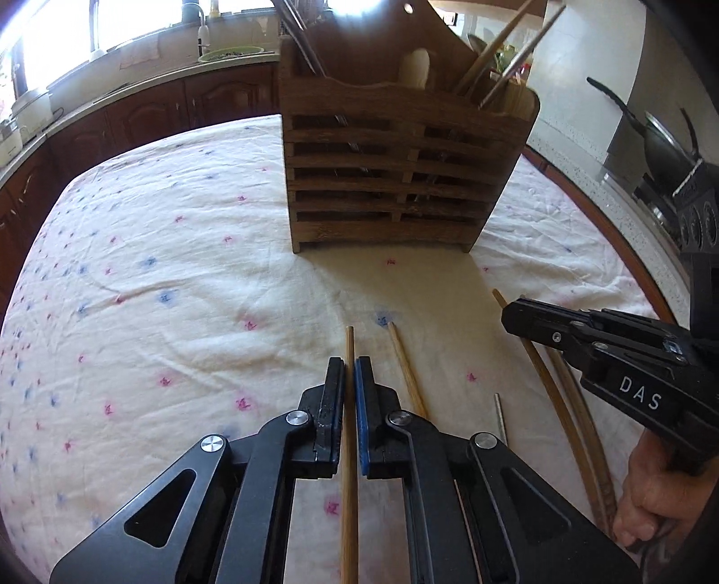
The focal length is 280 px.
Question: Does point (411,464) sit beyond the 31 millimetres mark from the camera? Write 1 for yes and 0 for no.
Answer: 1

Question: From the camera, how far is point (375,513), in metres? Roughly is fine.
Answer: 0.10

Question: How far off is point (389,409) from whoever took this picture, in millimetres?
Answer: 88

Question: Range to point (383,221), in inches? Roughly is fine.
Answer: 7

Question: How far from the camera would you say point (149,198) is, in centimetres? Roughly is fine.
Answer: 22

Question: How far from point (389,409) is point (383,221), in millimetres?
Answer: 124

